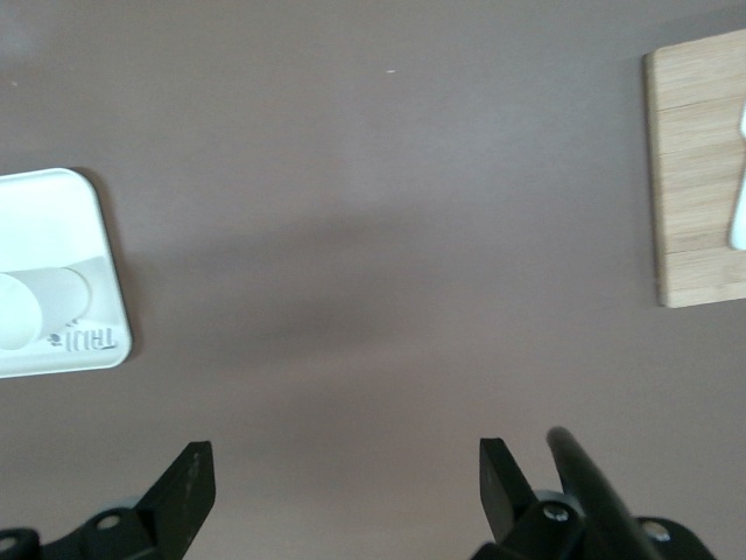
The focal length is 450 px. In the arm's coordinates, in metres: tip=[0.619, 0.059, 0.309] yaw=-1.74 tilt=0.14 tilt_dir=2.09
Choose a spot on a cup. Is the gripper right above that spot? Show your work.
Cup: at (42, 298)
Spot straight below the gripper: (393, 279)
Offset right in the picture ≈ -0.336 m
Offset up in the picture ≈ -0.008 m
Picture right, in the arm's axes = (cos(yaw), sin(yaw)) = (cos(-1.74), sin(-1.74)) = (-0.168, -0.986)
Picture up, in the arm's axes = (-sin(yaw), cos(yaw)) = (0.986, -0.168)
Move = offset right * picture right + offset up * picture up = -0.336 * (-0.168, -0.986) + (-0.008) * (0.986, -0.168) = (0.049, 0.333) m
New position = tip + move = (0.619, 0.059) + (0.049, 0.333) = (0.668, 0.392) m
Distance to move = sqrt(0.049^2 + 0.333^2) = 0.337 m
Lined up (within 0.02 m)? 0.337 >= 0.02, so no
